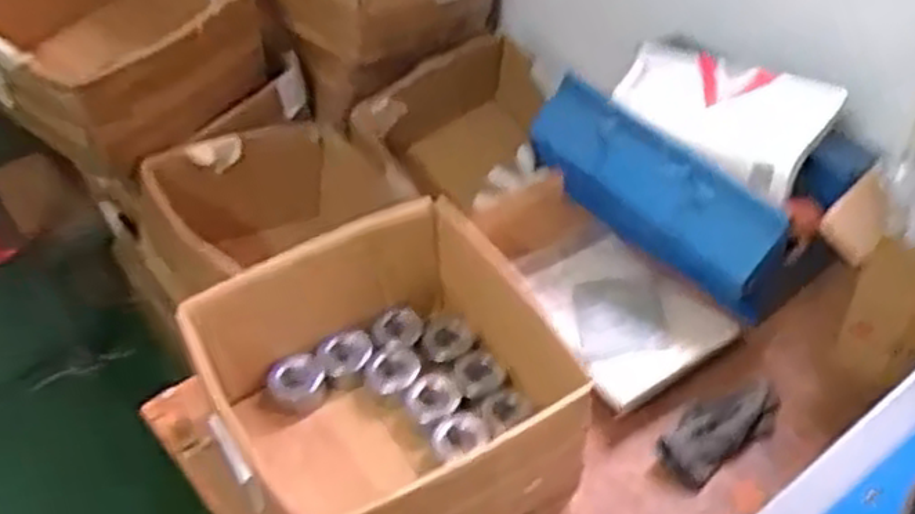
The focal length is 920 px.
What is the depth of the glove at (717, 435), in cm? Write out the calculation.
Endpoints: (665, 471), (770, 384)
Actual span ≈ 15.7 cm
Span in the image = √((770 − 665)² + (471 − 384)²) = 136 px
Depth = focal length × actual span / span in the image = 920 × 15.7 / 136 = 106.2 cm
